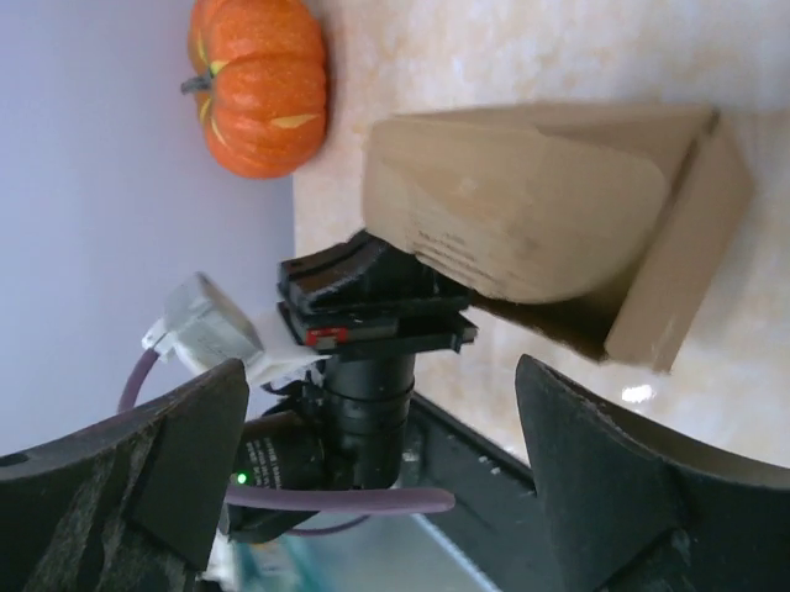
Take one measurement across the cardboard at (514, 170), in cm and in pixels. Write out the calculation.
True span ≈ 17.3 cm
Edges: (395, 116), (719, 263)
Span in the image = √((719 − 395)² + (263 − 116)²) = 356 px
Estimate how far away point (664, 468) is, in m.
0.071
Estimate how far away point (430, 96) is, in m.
0.431
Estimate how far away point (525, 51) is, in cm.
33.8
